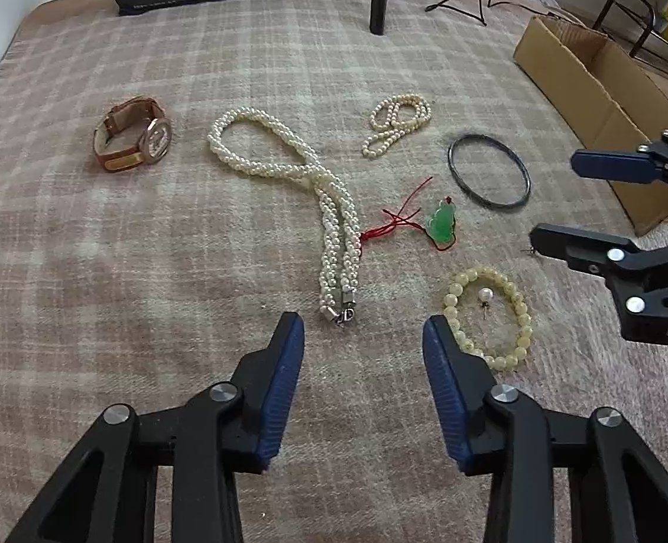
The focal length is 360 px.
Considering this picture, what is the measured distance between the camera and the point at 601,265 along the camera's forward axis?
0.124 meters

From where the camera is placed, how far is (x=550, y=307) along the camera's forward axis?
0.205 m

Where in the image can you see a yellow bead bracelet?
(488, 320)

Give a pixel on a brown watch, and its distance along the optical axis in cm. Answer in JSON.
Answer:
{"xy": [133, 142], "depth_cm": 22.2}

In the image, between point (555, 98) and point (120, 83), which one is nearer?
point (120, 83)

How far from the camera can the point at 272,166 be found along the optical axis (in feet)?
0.725

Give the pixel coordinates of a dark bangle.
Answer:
[489,175]

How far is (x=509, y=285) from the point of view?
20.5 centimetres

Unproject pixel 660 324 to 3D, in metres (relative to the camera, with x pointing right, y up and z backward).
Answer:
(0.115, -0.023, -0.090)

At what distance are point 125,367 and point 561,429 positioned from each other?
190 mm

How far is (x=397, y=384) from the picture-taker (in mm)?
179

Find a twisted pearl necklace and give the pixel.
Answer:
(323, 207)

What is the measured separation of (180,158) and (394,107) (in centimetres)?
16.6

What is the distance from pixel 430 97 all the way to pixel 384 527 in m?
0.308

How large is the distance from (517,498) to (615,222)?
29.6 cm

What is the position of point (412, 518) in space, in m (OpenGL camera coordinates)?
(0.036, -0.127, -0.151)

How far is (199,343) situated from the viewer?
0.176 m

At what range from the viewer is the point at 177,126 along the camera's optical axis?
0.233m

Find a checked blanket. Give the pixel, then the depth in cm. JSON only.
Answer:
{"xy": [62, 243], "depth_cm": 18.3}

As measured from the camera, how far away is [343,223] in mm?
214

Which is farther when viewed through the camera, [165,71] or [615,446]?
[165,71]

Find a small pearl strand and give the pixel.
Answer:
(396, 122)
